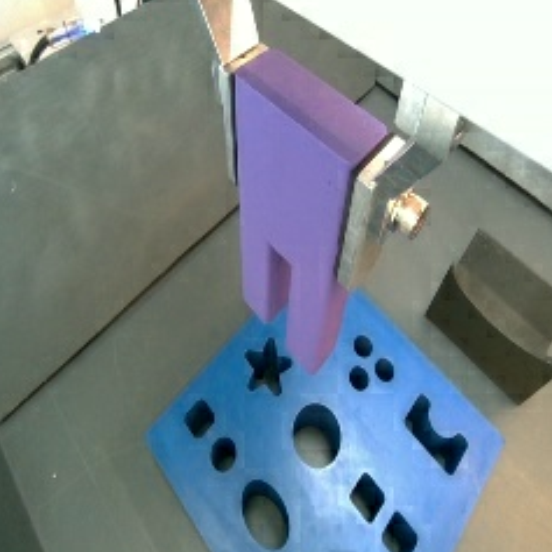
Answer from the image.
Not the pixel distance, the real one: how far is point (87, 238) from the board at (269, 429)? Give it in cm.
25.5
how far away is point (371, 47) from the camera in this shot
Give it in cm.
8.0
Depth estimate for the board at (269, 429), please. Give it in cm.
32.5
the depth at point (87, 238)? Give it in cm.
40.2
What's the z-distance of point (371, 287) from the camera? Give it in cm.
45.1
